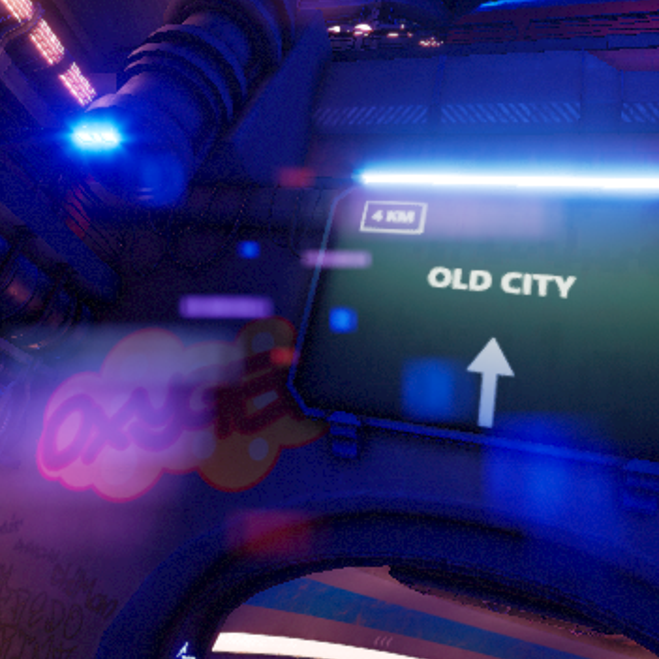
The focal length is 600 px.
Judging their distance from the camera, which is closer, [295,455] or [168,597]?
[295,455]

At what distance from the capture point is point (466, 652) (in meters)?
32.2

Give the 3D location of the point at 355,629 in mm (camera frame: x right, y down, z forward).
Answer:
(933, 12000, 25559)

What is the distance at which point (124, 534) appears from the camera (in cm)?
1249

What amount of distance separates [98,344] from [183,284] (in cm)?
255

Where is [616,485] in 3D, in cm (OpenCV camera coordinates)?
(492, 263, 1105)

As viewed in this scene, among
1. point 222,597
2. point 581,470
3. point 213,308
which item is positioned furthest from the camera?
point 222,597

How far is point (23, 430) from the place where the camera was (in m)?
14.0

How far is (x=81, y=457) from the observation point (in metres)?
13.4

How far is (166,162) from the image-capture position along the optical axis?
12.1 m

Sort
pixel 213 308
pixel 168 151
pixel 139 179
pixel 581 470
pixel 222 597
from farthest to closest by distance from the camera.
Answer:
1. pixel 222 597
2. pixel 213 308
3. pixel 139 179
4. pixel 168 151
5. pixel 581 470

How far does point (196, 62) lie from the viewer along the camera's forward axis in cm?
1288

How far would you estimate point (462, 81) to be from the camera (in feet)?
57.9

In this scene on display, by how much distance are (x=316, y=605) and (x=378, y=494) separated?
12444 millimetres

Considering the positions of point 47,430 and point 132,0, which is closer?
point 47,430

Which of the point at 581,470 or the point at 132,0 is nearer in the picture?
the point at 581,470

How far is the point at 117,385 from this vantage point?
46.0 feet

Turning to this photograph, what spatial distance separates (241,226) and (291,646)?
16339mm

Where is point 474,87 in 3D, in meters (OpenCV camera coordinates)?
(4.20, -7.18, 17.46)

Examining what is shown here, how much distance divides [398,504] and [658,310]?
6.12 meters

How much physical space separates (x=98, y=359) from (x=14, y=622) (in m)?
5.66

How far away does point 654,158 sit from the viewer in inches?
626

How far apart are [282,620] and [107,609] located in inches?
398
